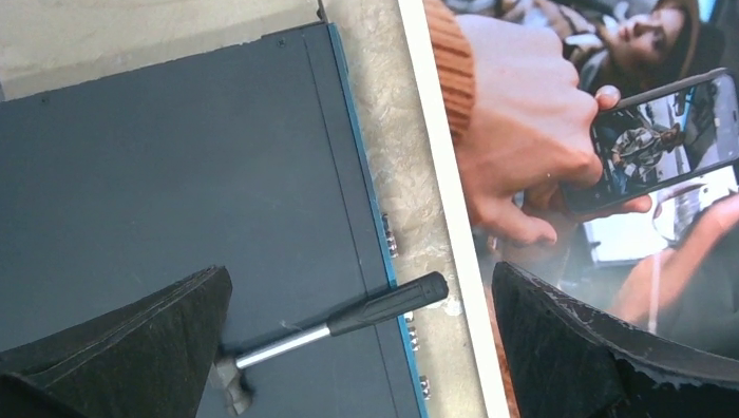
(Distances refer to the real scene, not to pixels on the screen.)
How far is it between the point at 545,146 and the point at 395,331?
0.553 feet

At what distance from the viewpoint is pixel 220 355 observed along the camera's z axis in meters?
0.303

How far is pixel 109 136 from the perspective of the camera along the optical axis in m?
0.290

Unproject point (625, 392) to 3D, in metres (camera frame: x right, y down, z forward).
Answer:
(0.040, 0.029, 0.070)

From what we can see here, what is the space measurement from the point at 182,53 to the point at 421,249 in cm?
22.4

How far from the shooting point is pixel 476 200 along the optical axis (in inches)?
12.93

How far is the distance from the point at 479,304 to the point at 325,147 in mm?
165

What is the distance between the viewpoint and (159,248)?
0.986 ft

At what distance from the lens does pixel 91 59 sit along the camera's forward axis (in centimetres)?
32.5

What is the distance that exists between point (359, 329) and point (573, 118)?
0.693 feet

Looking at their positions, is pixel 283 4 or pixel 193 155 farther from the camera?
pixel 283 4

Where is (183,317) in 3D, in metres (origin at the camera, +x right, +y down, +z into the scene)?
(-0.046, 0.027, 0.115)

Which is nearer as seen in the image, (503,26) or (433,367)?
(503,26)

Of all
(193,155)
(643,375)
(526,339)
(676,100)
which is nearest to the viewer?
(643,375)

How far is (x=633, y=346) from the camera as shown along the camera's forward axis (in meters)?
0.078

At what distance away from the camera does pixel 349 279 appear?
301 mm

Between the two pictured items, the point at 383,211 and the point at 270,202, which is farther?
the point at 383,211

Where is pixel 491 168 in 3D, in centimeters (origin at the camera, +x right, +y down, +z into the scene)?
(8.8, -2.9, 32.5)

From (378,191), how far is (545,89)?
0.140m

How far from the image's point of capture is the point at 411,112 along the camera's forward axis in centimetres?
32.5

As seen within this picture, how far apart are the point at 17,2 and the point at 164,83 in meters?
0.143

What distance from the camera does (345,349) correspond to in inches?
12.14

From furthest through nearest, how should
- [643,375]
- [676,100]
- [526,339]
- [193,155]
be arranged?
1. [676,100]
2. [193,155]
3. [526,339]
4. [643,375]
